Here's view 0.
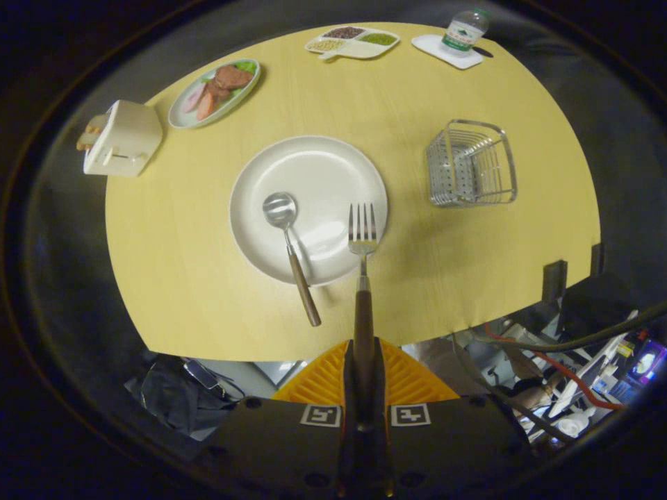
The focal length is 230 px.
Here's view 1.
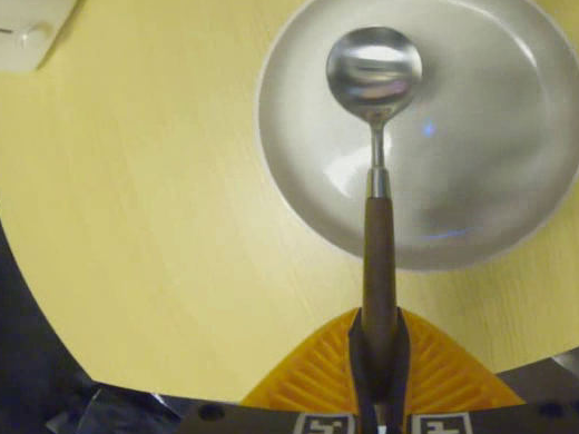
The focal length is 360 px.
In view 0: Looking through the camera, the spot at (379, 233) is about 26 centimeters away.
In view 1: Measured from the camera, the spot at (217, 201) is 27 centimeters away.
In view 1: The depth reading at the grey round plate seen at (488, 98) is 19 centimeters.
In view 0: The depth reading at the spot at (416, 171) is 27 centimeters.
